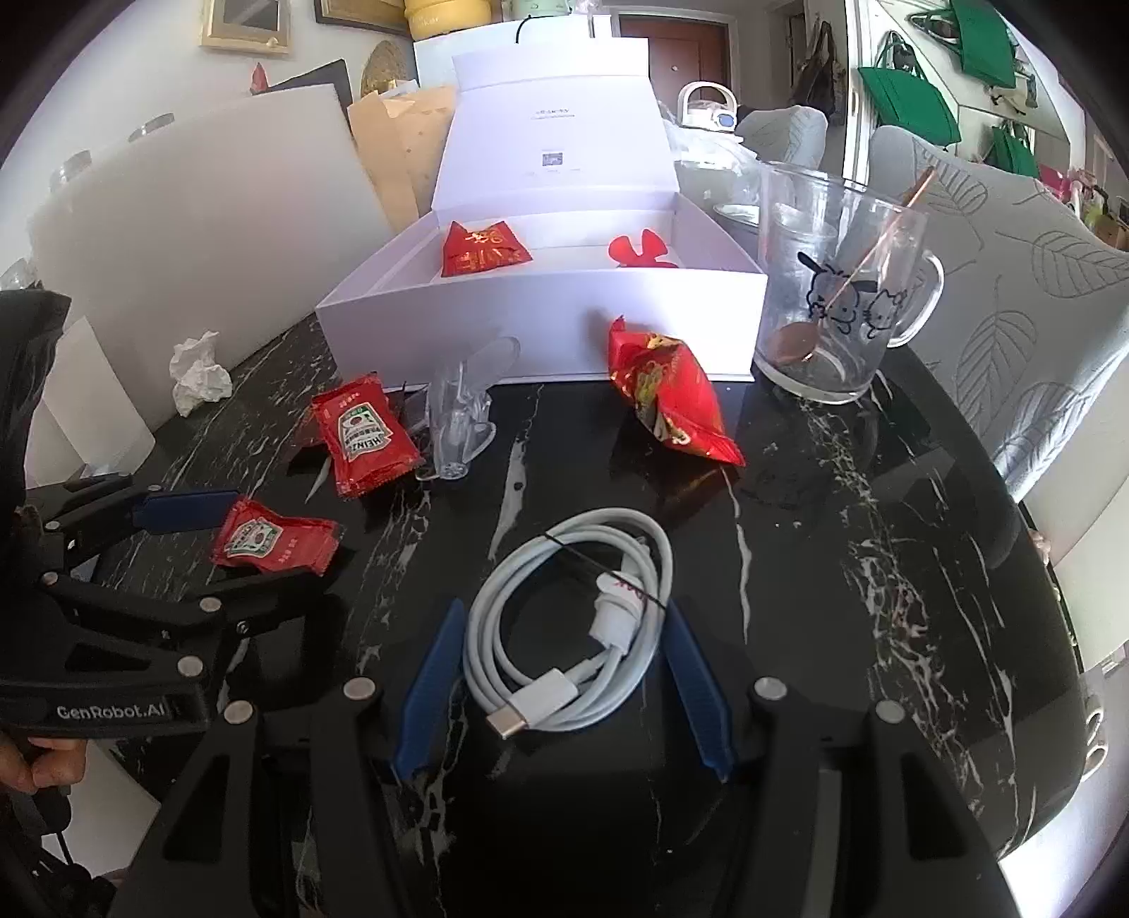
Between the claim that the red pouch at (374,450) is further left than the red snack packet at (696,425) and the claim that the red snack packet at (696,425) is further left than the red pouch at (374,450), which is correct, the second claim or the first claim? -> the first claim
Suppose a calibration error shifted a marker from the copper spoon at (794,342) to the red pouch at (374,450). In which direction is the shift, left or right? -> left
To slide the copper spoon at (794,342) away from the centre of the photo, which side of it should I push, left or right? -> left
